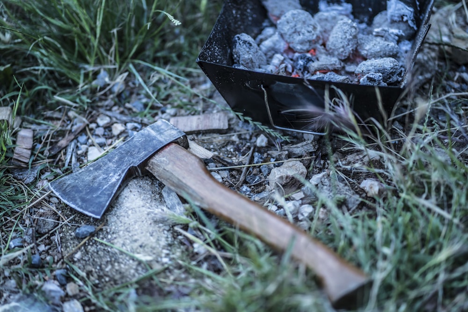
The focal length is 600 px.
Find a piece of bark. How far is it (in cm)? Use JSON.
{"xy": [201, 122], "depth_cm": 82.6}
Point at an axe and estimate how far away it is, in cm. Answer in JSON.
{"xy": [208, 197], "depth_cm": 65.3}
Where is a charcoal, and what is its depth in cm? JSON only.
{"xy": [381, 68], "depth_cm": 74.5}
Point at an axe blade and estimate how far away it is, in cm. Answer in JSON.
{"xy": [114, 169], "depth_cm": 70.9}
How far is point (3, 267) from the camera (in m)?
0.664
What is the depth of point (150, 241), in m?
0.683
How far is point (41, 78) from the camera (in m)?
0.863
